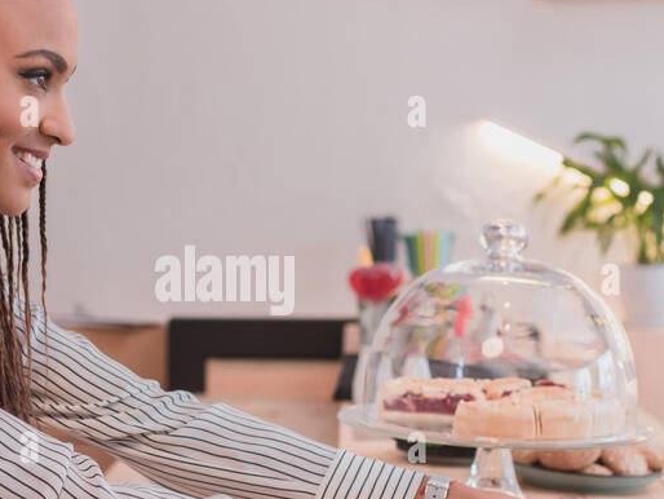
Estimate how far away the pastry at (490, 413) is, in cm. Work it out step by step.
Endpoints: (452, 422), (535, 414)
Real span ≈ 8.3 cm
Span in pixels = sqrt((535 - 452)^2 + (422 - 414)^2) = 83 px
Focal length ≈ 1540 px
Depth = focal length * real span / span in pixels = 1540 * 8.3 / 83 = 154.0 cm
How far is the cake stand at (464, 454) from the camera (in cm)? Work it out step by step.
Endpoints: (341, 422), (648, 442)
Real span ≈ 30.9 cm
Span in pixels = sqrt((648 - 341)^2 + (442 - 422)^2) = 308 px
Depth = focal length * real span / span in pixels = 1540 * 30.9 / 308 = 154.5 cm
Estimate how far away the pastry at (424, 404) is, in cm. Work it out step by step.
Endpoints: (379, 393), (479, 395)
Real span ≈ 10.7 cm
Span in pixels = sqrt((479 - 379)^2 + (395 - 393)^2) = 100 px
Depth = focal length * real span / span in pixels = 1540 * 10.7 / 100 = 164.8 cm
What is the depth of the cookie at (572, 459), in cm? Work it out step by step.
Endpoints: (537, 460), (598, 460)
Real span ≈ 6.9 cm
Span in pixels = 598 - 537 = 61 px
Depth = focal length * real span / span in pixels = 1540 * 6.9 / 61 = 174.2 cm
